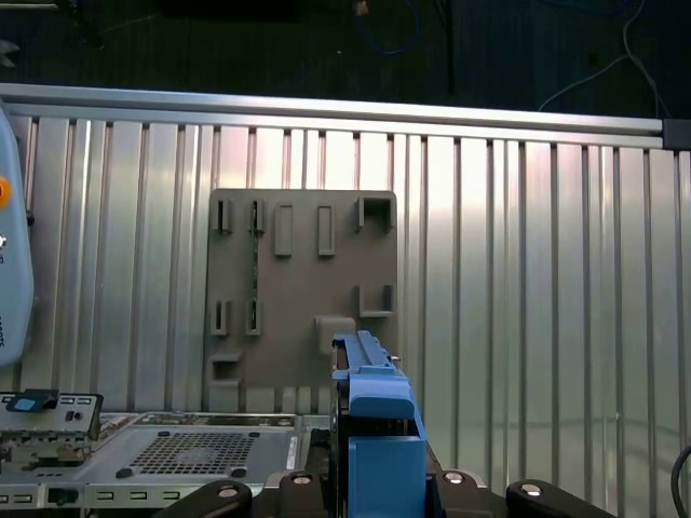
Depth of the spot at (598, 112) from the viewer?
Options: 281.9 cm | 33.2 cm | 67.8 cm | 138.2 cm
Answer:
138.2 cm
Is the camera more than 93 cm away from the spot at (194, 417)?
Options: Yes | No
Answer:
No
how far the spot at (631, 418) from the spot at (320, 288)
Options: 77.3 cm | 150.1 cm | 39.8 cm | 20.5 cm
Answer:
39.8 cm
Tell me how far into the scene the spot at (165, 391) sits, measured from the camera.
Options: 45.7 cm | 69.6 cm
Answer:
45.7 cm
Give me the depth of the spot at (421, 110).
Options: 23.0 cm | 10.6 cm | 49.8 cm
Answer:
49.8 cm
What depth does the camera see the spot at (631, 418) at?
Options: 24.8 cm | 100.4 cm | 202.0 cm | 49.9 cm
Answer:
49.9 cm
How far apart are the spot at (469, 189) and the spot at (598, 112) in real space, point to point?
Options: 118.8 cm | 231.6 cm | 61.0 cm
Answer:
118.8 cm
